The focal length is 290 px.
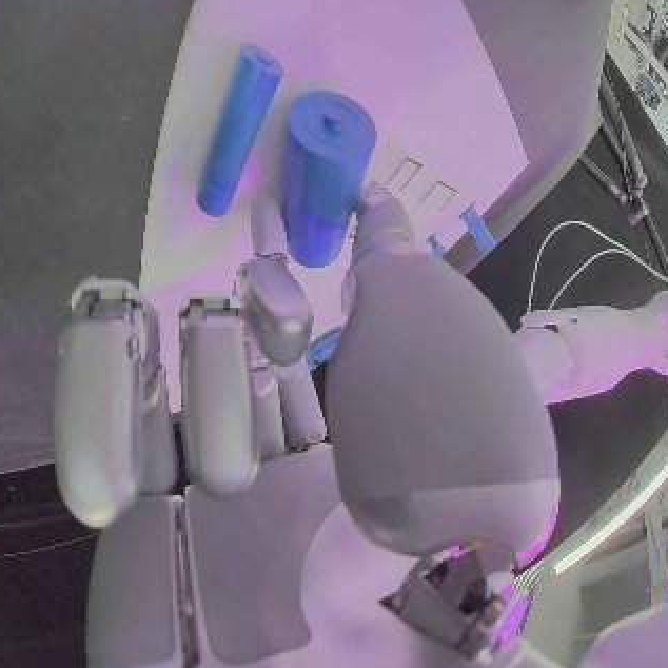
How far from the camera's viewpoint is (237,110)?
0.228 feet

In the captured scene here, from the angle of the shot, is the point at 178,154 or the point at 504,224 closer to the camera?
the point at 178,154

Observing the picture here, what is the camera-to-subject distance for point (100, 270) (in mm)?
102

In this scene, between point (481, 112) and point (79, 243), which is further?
point (481, 112)

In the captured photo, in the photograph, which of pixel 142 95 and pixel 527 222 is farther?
pixel 527 222

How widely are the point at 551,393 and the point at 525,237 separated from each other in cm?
42.4

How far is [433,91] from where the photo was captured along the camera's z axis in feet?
0.392

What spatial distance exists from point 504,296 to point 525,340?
36.0 centimetres

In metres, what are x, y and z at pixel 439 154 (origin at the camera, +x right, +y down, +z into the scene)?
(0.073, -0.095, 0.169)

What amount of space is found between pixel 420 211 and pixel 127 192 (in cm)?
17.2

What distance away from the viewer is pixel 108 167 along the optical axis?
0.236ft

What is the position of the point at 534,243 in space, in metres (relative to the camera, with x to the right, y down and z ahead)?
(0.504, -0.166, 0.595)

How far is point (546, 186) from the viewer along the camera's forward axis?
0.481 m

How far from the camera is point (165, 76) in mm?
62

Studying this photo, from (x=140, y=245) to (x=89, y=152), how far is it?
1.79 inches

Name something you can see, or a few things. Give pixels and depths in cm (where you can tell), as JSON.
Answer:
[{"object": "slimmer blue rod", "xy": [239, 127], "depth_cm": 7.3}, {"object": "thick blue cylinder", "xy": [323, 180]}]

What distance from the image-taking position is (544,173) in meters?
0.382

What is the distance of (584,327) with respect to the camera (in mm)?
318
